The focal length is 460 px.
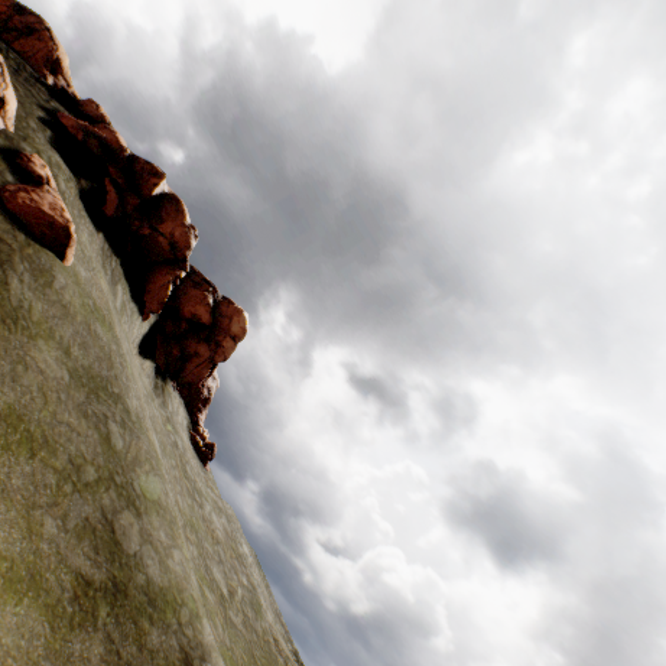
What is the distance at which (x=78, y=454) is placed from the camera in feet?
42.4

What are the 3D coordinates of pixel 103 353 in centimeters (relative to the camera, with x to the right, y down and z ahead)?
(-865, 74, 1645)

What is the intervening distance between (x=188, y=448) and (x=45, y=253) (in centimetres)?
1930

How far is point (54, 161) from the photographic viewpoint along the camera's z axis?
18921 millimetres

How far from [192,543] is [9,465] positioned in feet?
48.1

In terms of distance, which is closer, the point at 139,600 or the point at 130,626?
the point at 130,626

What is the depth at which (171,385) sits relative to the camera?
31551mm

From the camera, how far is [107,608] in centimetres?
1123

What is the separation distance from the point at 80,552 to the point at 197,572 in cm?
1158

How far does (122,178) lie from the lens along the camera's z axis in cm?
2410

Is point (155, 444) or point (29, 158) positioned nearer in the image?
point (29, 158)

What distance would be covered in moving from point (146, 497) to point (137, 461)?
1.32 m

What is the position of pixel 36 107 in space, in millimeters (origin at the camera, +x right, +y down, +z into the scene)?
(-14351, -10808, 20800)

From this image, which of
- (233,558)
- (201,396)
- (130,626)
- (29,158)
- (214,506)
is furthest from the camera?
(201,396)

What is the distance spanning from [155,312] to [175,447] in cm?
812

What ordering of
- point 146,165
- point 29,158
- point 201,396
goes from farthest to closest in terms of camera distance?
point 201,396 > point 146,165 > point 29,158

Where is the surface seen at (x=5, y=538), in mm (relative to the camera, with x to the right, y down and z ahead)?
(-6826, 4222, 9013)

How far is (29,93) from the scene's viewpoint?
21535 millimetres

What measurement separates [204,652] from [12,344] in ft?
35.8

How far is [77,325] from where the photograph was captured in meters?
15.0

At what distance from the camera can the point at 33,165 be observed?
53.3 feet

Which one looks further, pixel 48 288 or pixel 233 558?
pixel 233 558

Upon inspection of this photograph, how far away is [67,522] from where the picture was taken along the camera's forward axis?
11338 millimetres
